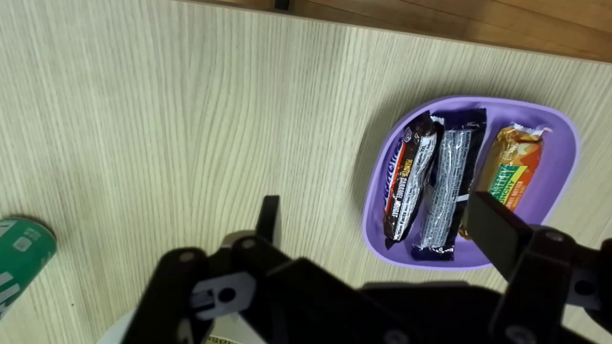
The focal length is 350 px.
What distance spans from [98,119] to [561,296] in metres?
0.323

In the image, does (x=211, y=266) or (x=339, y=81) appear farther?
(x=339, y=81)

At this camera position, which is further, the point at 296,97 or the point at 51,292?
the point at 51,292

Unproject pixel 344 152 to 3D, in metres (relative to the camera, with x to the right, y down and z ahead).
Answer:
(0.033, -0.018, 0.320)

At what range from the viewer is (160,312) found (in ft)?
0.283

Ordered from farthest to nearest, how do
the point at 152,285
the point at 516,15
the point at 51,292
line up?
the point at 516,15
the point at 51,292
the point at 152,285

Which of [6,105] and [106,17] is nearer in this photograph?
[106,17]

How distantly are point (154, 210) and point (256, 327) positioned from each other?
267 mm

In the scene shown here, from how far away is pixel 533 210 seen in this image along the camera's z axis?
34.3 centimetres

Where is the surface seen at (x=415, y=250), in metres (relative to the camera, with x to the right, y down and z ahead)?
(0.111, 0.081, 0.364)

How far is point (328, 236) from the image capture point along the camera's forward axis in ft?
1.215

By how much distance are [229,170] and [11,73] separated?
7.13 inches

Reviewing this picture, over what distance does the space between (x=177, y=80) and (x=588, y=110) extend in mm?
356

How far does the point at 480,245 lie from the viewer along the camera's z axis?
0.493ft

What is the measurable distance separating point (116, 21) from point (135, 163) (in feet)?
0.388

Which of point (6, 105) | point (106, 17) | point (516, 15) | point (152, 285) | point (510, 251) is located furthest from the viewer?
point (516, 15)

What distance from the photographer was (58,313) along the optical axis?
1.325 ft

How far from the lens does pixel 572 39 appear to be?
99.0 cm

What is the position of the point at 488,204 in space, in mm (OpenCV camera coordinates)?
(74, 13, 144)

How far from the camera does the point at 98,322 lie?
0.414m

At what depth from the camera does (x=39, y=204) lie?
331mm

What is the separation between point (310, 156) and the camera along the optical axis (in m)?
0.321

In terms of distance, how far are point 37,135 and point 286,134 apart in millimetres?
210
